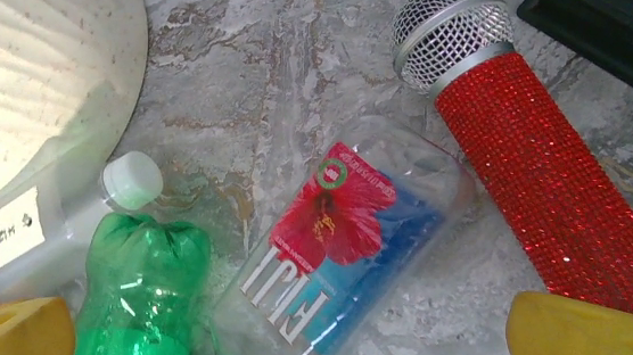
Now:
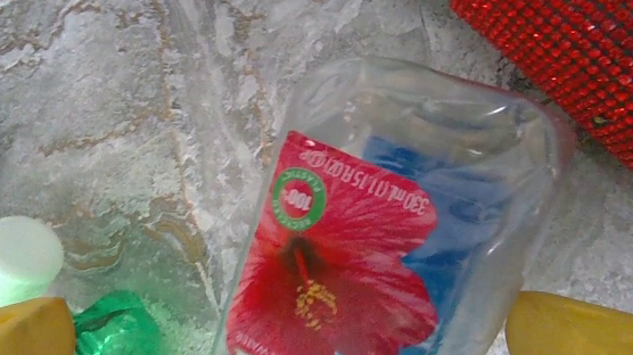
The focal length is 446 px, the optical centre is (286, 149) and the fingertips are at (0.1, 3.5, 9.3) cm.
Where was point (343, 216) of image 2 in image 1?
[351, 187]
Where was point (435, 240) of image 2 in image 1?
[392, 209]
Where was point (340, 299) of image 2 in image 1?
[337, 228]
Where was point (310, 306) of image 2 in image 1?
[320, 228]
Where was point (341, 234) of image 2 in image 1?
[347, 195]
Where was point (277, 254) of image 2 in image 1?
[312, 199]
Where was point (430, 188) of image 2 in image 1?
[397, 186]
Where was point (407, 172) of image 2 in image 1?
[388, 177]
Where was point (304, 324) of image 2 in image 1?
[314, 237]
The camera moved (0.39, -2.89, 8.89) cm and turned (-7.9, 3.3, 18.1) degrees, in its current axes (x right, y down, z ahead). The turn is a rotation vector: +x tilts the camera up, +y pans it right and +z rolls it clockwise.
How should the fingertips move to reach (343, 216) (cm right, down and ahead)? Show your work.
In image 1: (351, 187)
Lens distortion: small
With the camera's turn undone = (351, 187) rotated by (7.9, -3.3, -18.1) degrees = (324, 108)
Disparity in y = 108 − 216 = -108 px
Pixels from centre = 108 − 149 = -41 px
Depth = (focal length × move down − pixels from centre × move ahead) / disparity = (446 × (-2.89) − (-41) × 8.89) / (-108) = (-1288.94 − (-364.49)) / (-108) = -924.45 / (-108) = 8.6 cm
Right of the camera = (x − centre x) × depth / focal length = (343 − 286) × 8.6 / 446 = 1.1 cm
Down from the camera = (y − centre y) × depth / focal length = (216 − 149) × 8.6 / 446 = 1.3 cm
Offset = (right, down, depth) − fingertips = (1.1, 1.3, 8.6) − (0.1, 3.5, 9.3) = (1.0, -2.2, -0.7) cm
Between the fingers? no
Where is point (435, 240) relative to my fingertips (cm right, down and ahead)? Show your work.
In image 1: (392, 209)
Lens distortion: small
With the camera's turn undone = (392, 209) rotated by (7.9, -3.3, -18.1) degrees = (369, 117)
Disparity in y = 117 − 240 = -123 px
Pixels from centre = 117 − 149 = -32 px
Depth = (focal length × move down − pixels from centre × move ahead) / disparity = (446 × (-2.89) − (-32) × 8.89) / (-123) = (-1288.94 − (-284.48)) / (-123) = -1004.46 / (-123) = 8.2 cm
Right of the camera = (x − centre x) × depth / focal length = (435 − 286) × 8.2 / 446 = 2.7 cm
Down from the camera = (y − centre y) × depth / focal length = (240 − 149) × 8.2 / 446 = 1.7 cm
Offset = (right, down, depth) − fingertips = (2.7, 1.7, 8.2) − (0.1, 3.5, 9.3) = (2.6, -1.8, -1.1) cm
Between the fingers? no
